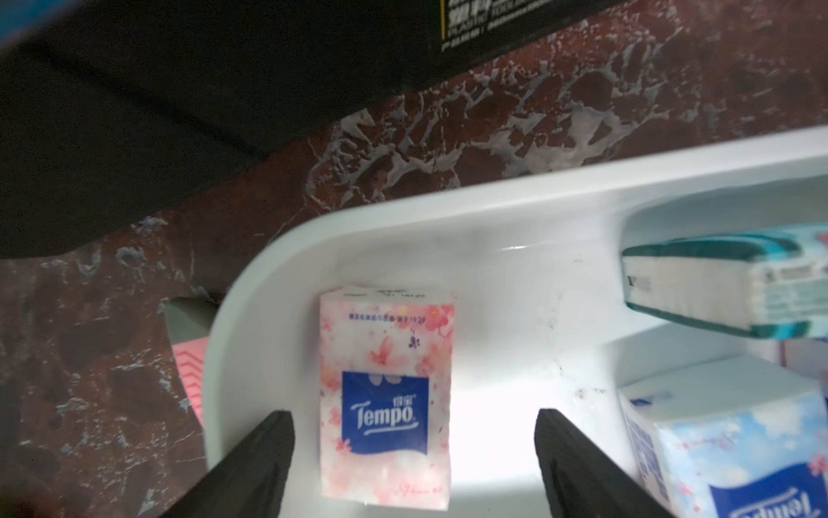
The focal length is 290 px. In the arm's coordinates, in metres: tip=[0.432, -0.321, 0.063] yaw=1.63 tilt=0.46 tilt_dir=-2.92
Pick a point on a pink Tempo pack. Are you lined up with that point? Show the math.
Pink Tempo pack: at (386, 402)
Where the gripper would land: (415, 404)
Error right in the picture ≈ -0.010 m
Error up in the picture ≈ 0.001 m
Picture right, in the arm's axes = (cos(yaw), sin(yaw)) = (cos(1.63), sin(1.63)) = (-0.059, 0.998)
Picture up, in the arm's axes = (-sin(yaw), cos(yaw)) = (-0.998, -0.059)
Move = error right × picture right + error up × picture up = -0.010 × (-0.059, 0.998) + 0.001 × (-0.998, -0.059) = (0.000, -0.010) m
Target = tip + move = (0.432, -0.321) + (0.000, -0.010) = (0.432, -0.331) m
Distance to move = √(0.000² + (-0.010)²) = 0.010 m
Lined up (within 0.02 m)? 0.010 < 0.02, so yes
